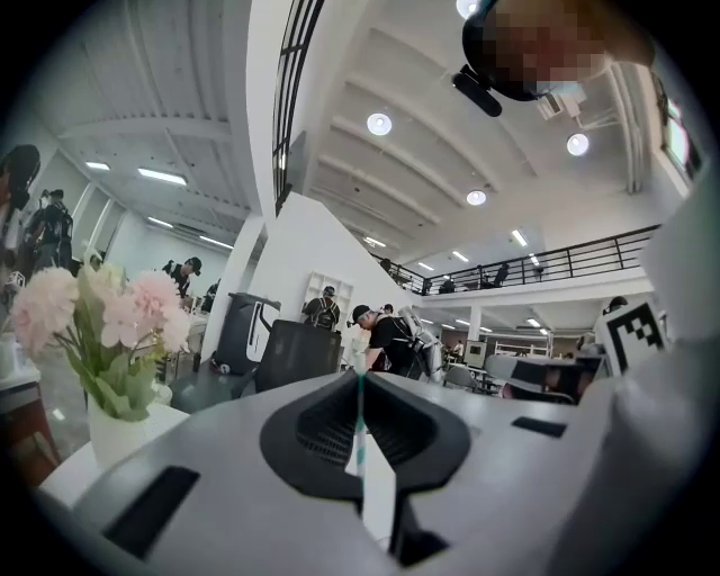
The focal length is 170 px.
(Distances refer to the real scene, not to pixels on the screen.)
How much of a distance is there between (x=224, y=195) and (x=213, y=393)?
3.253m

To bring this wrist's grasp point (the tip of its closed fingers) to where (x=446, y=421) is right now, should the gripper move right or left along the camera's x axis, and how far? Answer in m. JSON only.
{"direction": "right", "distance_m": 0.078}

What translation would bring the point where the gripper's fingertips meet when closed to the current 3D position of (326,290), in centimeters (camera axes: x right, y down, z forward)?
(-65.4, 1.3, 333.8)

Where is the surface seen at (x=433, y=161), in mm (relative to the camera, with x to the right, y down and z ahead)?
(2524, -4237, 4652)

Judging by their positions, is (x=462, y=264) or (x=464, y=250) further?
(x=462, y=264)

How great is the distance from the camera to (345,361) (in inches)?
142.74

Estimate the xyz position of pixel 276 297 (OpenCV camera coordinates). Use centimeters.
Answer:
(-167.4, 20.4, 326.8)

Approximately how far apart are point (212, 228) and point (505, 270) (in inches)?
367.23

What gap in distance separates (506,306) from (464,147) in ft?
16.100

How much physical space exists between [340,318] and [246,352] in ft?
6.977

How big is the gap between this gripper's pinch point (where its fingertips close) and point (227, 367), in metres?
2.472

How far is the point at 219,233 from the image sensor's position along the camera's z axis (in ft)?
13.750

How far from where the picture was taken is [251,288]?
3.129 metres

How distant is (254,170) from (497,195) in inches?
293.19

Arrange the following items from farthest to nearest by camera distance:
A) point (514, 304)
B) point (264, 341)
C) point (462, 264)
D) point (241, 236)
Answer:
point (462, 264) → point (514, 304) → point (241, 236) → point (264, 341)

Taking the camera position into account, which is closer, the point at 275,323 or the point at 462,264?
the point at 275,323

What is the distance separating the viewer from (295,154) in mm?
4164

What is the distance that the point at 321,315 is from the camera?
2.966 metres

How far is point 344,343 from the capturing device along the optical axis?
11.552 feet

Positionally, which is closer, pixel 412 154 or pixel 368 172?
pixel 412 154

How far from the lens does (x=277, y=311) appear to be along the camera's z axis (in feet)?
7.549

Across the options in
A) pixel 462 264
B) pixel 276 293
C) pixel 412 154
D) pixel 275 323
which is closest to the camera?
pixel 275 323

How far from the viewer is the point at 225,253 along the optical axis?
197.83 inches

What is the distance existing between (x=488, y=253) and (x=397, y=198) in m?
5.302

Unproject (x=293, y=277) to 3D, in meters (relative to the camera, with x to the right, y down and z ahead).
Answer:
(-1.380, -0.218, 3.461)

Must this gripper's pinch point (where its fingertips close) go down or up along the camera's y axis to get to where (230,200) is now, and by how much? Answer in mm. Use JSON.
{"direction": "up", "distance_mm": 1755}

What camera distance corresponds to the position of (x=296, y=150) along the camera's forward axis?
4.007m
